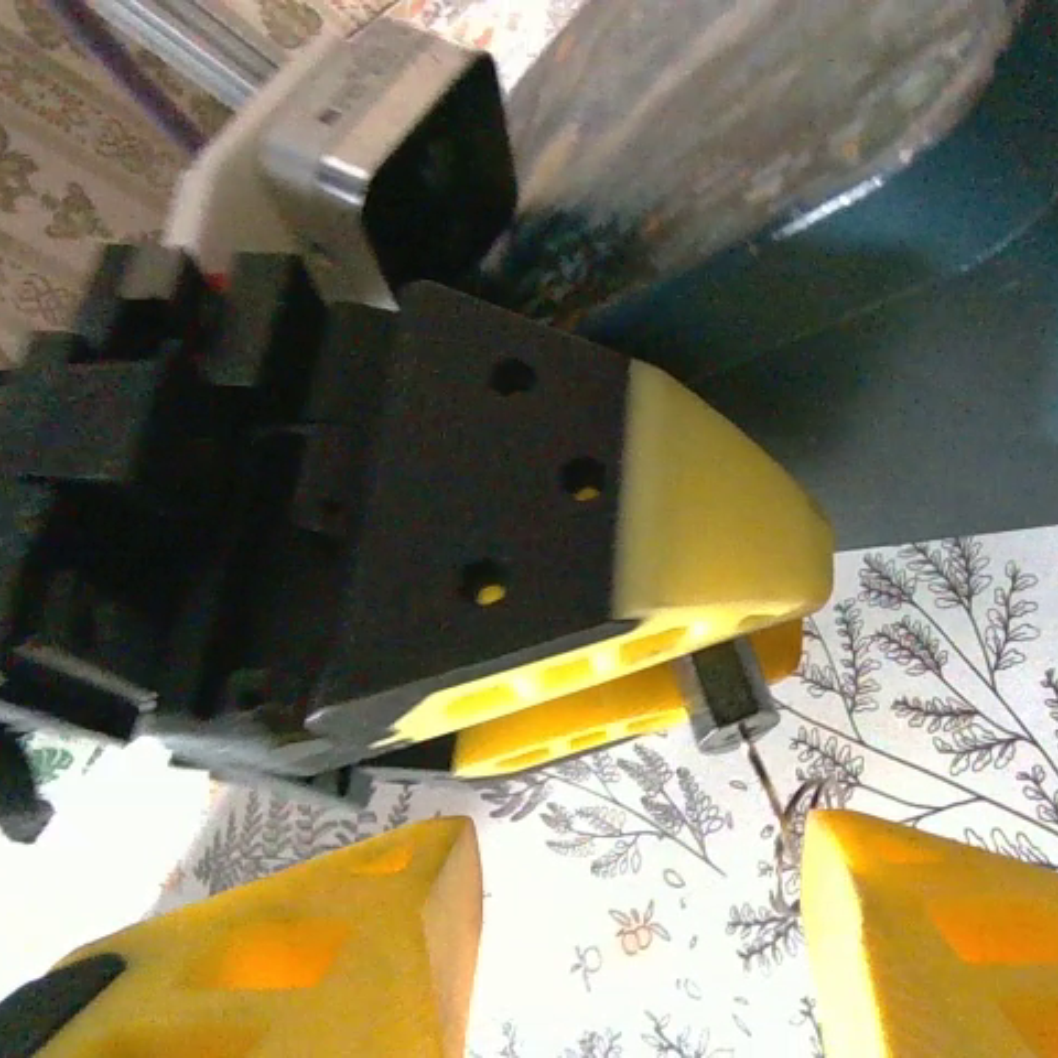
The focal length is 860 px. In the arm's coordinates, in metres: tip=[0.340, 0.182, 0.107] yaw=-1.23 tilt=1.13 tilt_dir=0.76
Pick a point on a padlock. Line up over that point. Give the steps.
Padlock: at (728, 691)
Where the gripper would land: (978, 921)
Offset right in the image ~ -0.001 m
Offset up in the image ~ 0.025 m
Image right, in the arm's axes = (cos(yaw), sin(yaw)) = (cos(-1.23), sin(-1.23)) = (0.334, -0.942)
Image up, in the arm's axes = (-sin(yaw), cos(yaw)) = (0.942, 0.334)
Move = offset right * image right + offset up * image up = -0.001 * (0.334, -0.942) + 0.025 * (0.942, 0.334) = (0.023, 0.009) m
Target = tip + move = (0.340, 0.182) + (0.023, 0.009) = (0.363, 0.191) m
Distance to move = sqrt(0.023**2 + 0.009**2) = 0.025 m
Lined up to begin with (within 0.02 m)? 0.025 >= 0.02, so no
